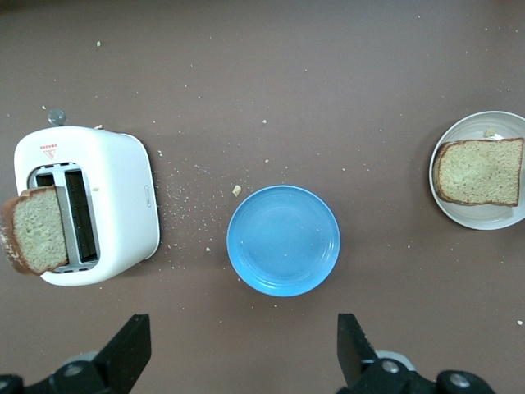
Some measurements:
1. If the robot was trying to centre the toaster, did its aim overshoot to the right?
yes
2. To move the toaster closer to the middle of the picture, which way would it have to go, left or right?
right
